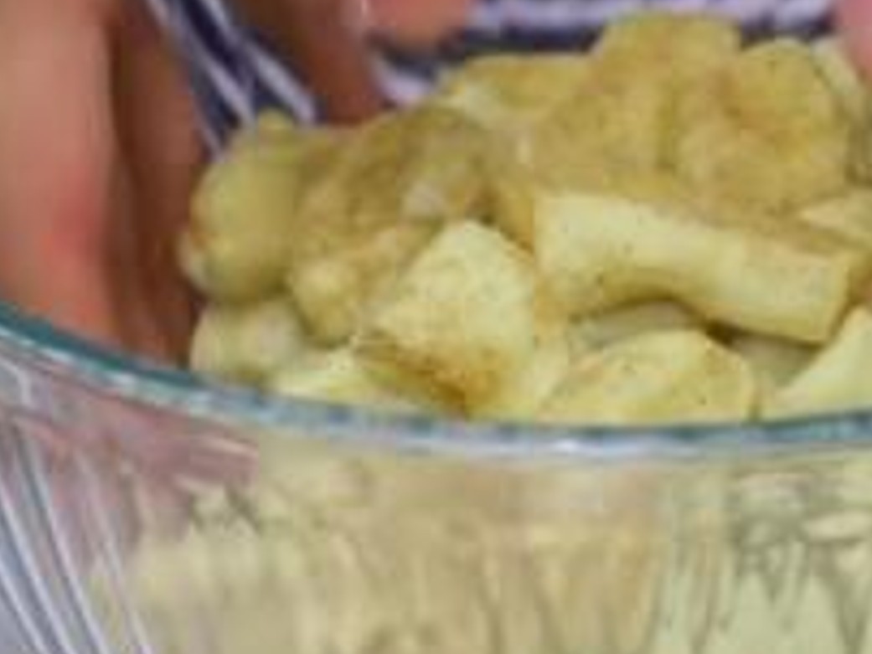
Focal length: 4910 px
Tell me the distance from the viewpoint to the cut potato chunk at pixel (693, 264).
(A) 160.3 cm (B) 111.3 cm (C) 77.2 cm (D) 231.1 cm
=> C
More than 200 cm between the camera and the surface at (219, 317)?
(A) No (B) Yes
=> A
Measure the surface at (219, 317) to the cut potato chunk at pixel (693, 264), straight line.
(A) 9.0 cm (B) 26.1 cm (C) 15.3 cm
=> A
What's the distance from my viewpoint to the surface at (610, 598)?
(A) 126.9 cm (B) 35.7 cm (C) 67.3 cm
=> C
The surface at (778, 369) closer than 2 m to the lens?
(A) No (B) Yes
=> B
